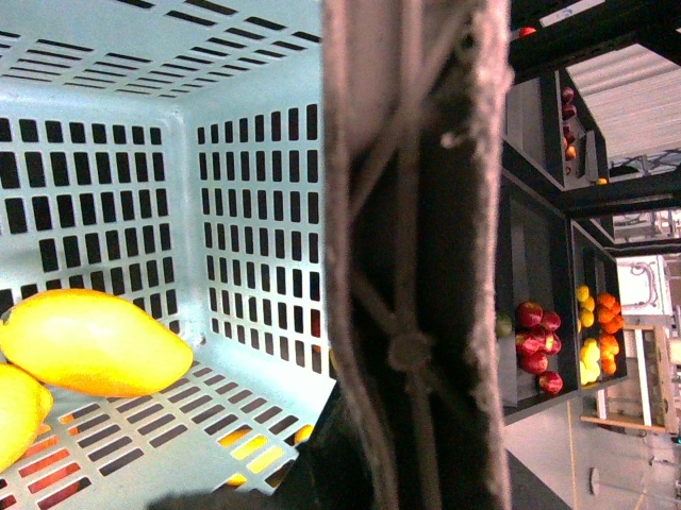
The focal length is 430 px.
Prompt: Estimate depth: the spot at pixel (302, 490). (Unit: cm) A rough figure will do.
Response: 6 cm

